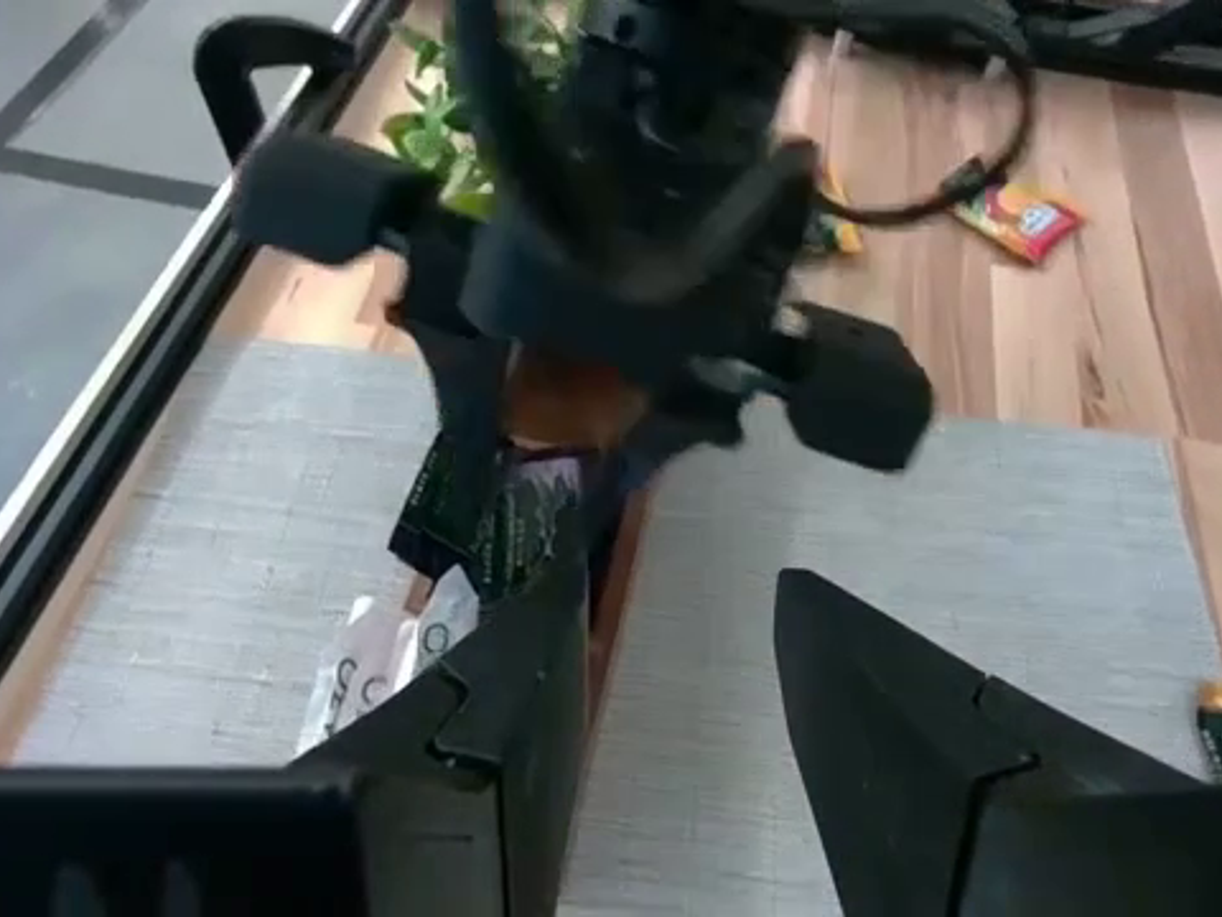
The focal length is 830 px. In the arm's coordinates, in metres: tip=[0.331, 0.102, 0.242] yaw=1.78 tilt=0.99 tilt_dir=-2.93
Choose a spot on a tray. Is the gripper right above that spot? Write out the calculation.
Tray: pixel (612, 587)
Going straight down, the gripper lands at: (652, 908)
Gap right in the image ≈ -0.016 m
Gap up in the image ≈ 0.119 m
Image right, in the arm's axes = (cos(yaw), sin(yaw)) = (cos(1.78), sin(1.78)) = (-0.208, 0.978)
Image up, in the arm's axes = (-sin(yaw), cos(yaw)) = (-0.978, -0.208)
Move = gap right · image right + gap up · image up = -0.016 · (-0.208, 0.978) + 0.119 · (-0.978, -0.208) = (-0.113, -0.040) m
Goal = tip + move = (0.331, 0.102) + (-0.113, -0.040) = (0.218, 0.062) m
Length of the move = √((-0.113)² + (-0.040)²) = 0.120 m
Lined up (within 0.02 m)? 0.120 ≥ 0.02, so no
